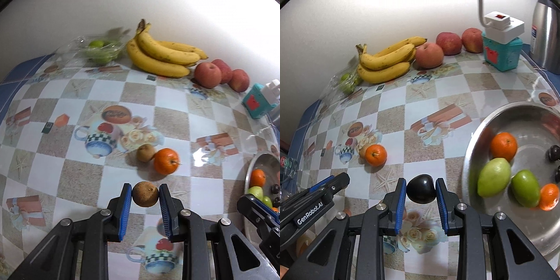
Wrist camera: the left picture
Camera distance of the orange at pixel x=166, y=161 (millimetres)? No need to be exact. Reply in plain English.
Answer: 170 mm, roughly.
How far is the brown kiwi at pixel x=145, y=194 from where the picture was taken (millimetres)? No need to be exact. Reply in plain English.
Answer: Estimated at 111 mm.
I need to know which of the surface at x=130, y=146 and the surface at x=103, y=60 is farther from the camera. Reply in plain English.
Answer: The surface at x=103, y=60, by depth.
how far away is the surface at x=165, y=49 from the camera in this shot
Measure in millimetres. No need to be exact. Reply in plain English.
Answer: It's roughly 260 mm from the lens.
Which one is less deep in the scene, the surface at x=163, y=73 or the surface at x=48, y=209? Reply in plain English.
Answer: The surface at x=48, y=209 is closer to the camera.
